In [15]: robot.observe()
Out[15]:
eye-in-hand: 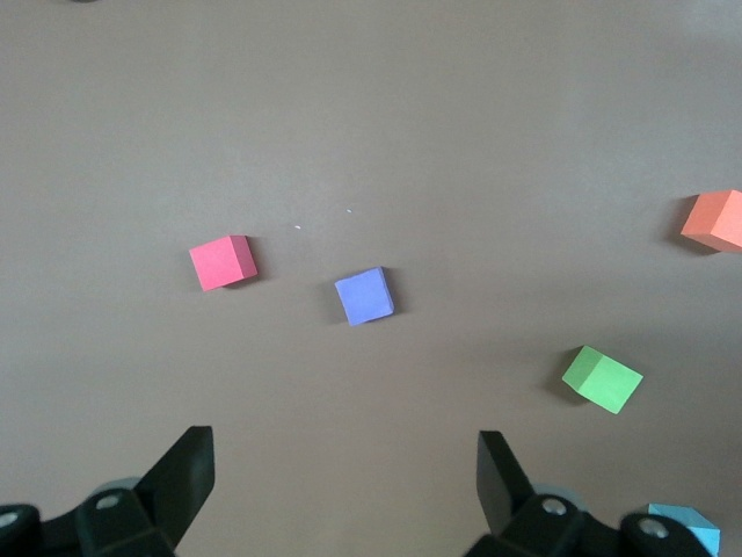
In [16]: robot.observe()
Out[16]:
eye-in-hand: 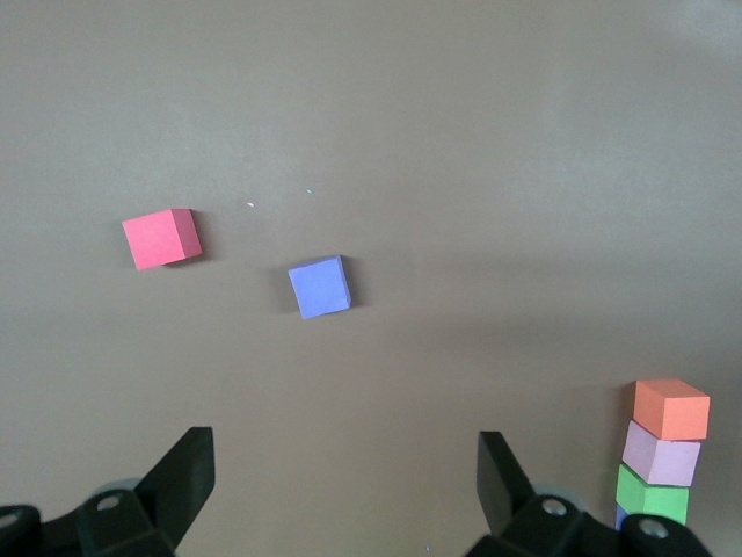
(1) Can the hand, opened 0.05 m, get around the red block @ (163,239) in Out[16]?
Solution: no
